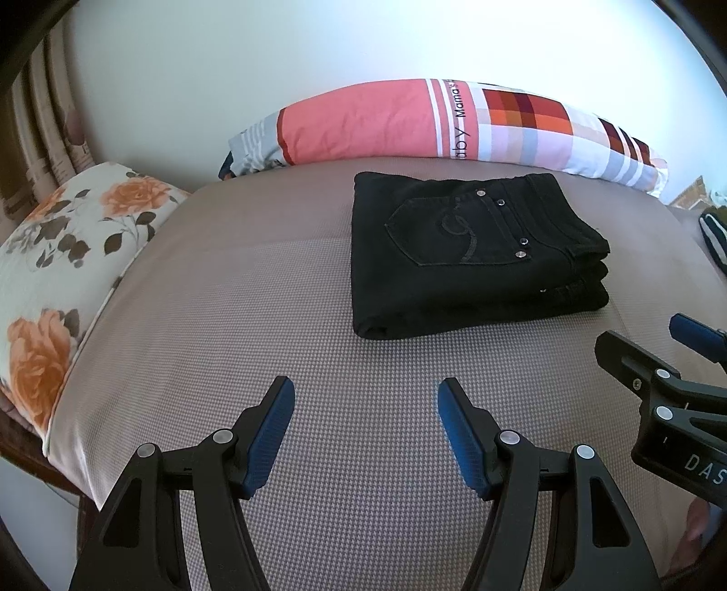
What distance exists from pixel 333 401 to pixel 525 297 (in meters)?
0.17

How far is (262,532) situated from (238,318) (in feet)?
0.65

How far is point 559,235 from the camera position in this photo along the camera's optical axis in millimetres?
219

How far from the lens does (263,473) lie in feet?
0.24

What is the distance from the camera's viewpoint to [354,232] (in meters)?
0.27

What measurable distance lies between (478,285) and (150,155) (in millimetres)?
883

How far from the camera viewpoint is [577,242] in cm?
19.9

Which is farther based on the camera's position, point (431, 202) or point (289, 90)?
point (289, 90)

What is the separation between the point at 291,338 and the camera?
23.7cm

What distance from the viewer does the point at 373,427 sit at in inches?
7.09

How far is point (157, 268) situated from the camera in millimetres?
345

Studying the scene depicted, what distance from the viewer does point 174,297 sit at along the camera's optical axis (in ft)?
0.97

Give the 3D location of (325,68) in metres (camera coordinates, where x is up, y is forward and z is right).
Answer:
(0.473, 0.399, -0.078)

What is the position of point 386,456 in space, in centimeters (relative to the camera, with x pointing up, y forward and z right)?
(-9.8, 16.6, 1.4)

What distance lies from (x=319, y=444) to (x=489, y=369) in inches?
5.37

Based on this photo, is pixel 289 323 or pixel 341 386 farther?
pixel 289 323

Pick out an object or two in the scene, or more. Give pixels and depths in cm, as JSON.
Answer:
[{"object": "bed", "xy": [227, 318], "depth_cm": 26.1}, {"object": "folded black jeans", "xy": [473, 255], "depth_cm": 23.4}]

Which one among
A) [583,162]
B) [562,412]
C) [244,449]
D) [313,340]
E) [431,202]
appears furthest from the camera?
[583,162]
